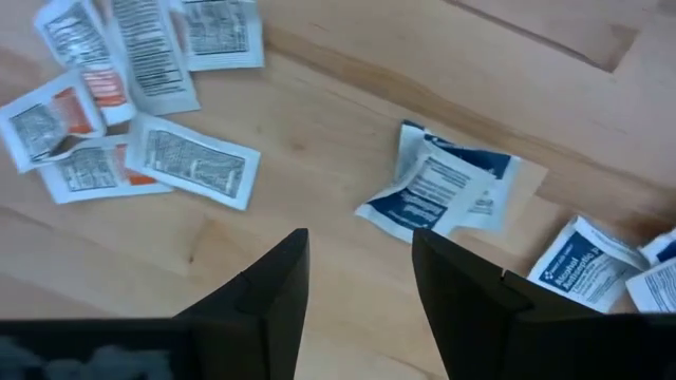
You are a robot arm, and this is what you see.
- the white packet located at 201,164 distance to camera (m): 0.167
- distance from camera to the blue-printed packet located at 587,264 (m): 0.165
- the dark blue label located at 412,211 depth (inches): 6.5
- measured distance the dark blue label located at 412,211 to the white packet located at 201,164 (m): 0.105
